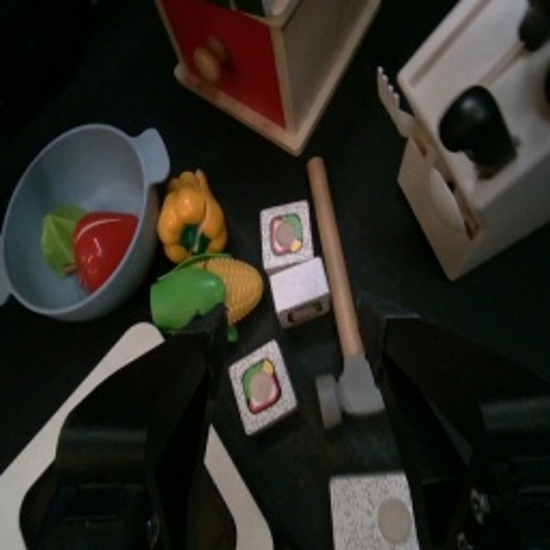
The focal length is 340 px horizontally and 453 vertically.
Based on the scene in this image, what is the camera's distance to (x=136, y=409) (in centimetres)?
7.5

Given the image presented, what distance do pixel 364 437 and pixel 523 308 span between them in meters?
0.130

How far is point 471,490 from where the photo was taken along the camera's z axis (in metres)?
0.076

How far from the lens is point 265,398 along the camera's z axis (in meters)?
0.227

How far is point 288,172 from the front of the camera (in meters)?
0.295

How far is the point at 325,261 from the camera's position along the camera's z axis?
0.843 ft

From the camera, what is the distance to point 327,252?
0.255 m

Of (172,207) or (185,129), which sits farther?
(185,129)

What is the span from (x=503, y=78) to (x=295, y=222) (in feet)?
0.470

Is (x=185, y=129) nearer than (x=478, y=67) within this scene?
No

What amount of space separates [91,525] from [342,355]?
0.188 m

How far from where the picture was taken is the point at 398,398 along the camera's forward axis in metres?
0.116

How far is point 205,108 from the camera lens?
1.098 feet

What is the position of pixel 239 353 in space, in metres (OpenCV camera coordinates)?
(-0.029, 0.046, 0.259)

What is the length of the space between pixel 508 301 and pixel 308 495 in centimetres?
17.2

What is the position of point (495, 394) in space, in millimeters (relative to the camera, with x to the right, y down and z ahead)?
(48, 20, 74)

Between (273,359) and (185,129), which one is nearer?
(273,359)

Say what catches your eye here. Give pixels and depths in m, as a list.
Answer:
- toy hammer (336, 261): 0.250 m
